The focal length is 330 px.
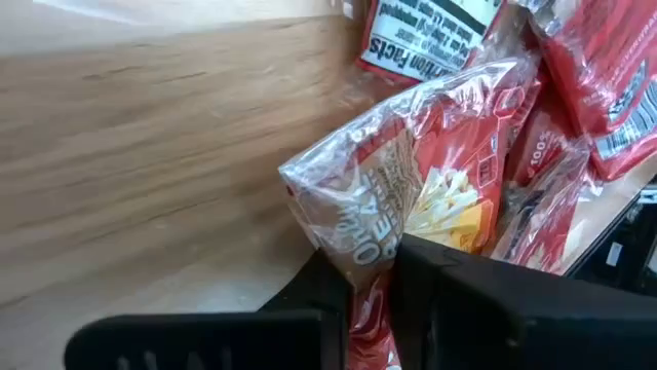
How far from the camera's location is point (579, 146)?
0.148 metres

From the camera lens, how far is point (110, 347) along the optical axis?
1.47 inches

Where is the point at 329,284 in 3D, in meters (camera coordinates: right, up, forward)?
(0.000, -0.020, 0.068)

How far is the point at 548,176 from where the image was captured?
143mm

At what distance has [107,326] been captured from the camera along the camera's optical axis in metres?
0.037

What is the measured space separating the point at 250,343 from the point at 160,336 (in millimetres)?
10

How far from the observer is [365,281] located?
0.086 meters

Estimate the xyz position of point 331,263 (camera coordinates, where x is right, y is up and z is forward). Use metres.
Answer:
(0.000, -0.018, 0.079)

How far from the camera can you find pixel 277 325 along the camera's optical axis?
0.119 ft

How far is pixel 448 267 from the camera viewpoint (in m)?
0.064

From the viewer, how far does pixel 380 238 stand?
8.5 cm

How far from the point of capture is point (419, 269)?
7.2 centimetres

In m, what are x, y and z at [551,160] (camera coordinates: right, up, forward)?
(0.097, 0.012, 0.145)
